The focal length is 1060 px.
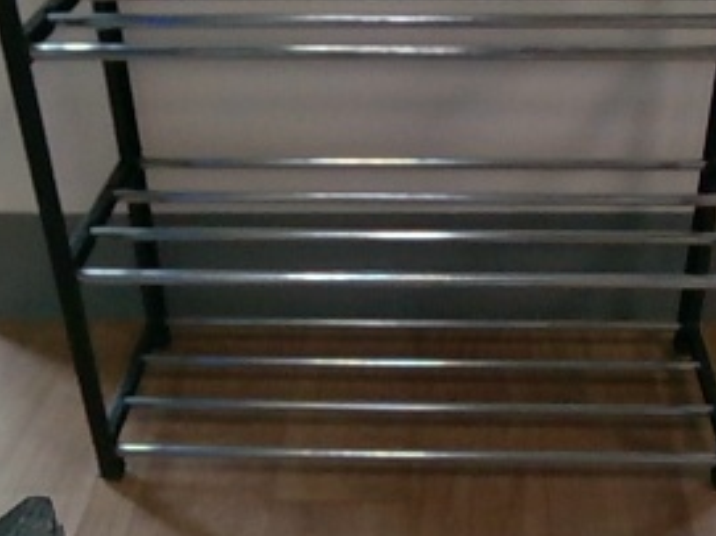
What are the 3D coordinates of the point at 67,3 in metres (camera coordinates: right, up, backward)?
(-0.196, 0.179, -0.728)

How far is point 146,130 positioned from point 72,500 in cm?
33.7

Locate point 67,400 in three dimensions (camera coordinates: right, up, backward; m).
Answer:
(-0.257, -0.118, -0.946)

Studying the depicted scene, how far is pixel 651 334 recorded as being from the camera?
1000 millimetres

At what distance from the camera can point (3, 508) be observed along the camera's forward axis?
0.83m

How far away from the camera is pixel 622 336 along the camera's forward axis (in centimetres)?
99.2

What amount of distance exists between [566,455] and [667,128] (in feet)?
1.02

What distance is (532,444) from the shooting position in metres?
0.86

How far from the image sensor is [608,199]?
3.163 ft

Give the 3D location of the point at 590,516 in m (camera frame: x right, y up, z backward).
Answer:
(0.178, -0.190, -0.790)

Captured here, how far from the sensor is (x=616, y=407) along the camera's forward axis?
0.87m

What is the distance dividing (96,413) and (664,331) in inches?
20.87

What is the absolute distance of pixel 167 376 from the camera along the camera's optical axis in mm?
967

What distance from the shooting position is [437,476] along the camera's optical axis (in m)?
0.83

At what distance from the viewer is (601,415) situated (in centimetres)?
88.0
